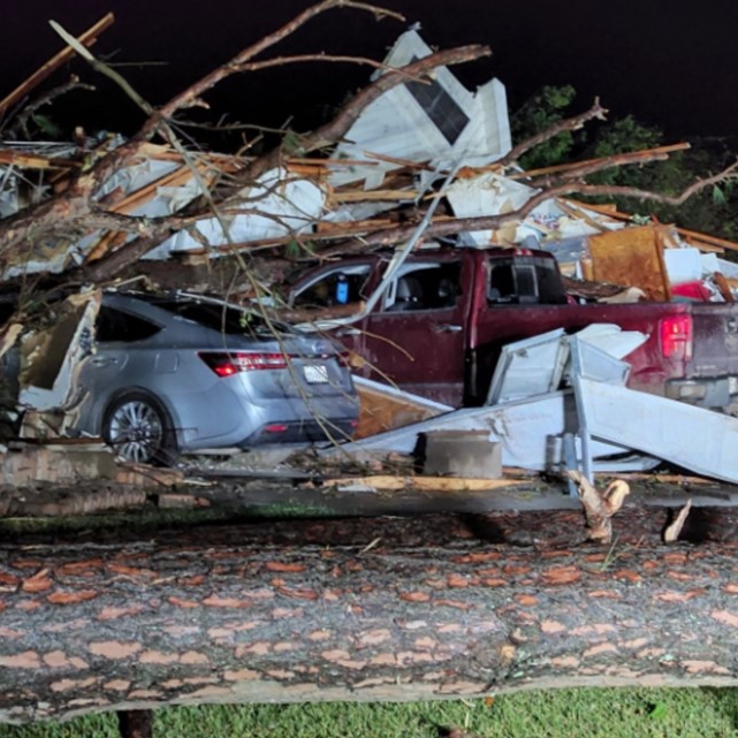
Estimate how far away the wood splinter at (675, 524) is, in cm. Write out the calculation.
Edge pixels: (689, 499), (667, 543)
True size ≈ 20.0 cm
Size in pixels = √((689 - 667)² + (543 - 499)²) = 49 px
Focal length ≈ 1230 px
Depth = focal length · true size / size in pixels = 1230 · 20.0 / 49 = 502.0 cm
